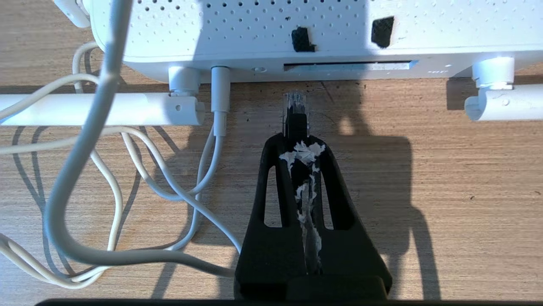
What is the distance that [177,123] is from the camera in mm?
120

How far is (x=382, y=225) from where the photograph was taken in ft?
0.45

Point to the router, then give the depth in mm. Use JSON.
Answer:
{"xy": [445, 38], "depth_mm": 101}

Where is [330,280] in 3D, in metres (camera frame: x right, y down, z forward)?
(0.014, 0.030, 0.066)

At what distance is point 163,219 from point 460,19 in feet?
0.52

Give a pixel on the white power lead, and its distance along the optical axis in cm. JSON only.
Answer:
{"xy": [219, 101], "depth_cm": 11.6}

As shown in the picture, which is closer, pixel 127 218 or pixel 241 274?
pixel 241 274

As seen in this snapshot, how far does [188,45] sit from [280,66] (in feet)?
0.12

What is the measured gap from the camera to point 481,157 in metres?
0.13

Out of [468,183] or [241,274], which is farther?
[468,183]

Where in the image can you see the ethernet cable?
(295,119)

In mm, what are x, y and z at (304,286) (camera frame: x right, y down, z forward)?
(8, 31, 65)

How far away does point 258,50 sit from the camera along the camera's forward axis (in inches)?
4.18

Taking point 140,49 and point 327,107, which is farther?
point 327,107

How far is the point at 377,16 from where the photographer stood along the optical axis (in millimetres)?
102

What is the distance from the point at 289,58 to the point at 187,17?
43 mm

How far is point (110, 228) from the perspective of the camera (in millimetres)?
148

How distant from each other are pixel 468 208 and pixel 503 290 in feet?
0.14

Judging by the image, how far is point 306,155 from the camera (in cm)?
10.7

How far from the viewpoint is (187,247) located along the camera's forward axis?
5.69 inches
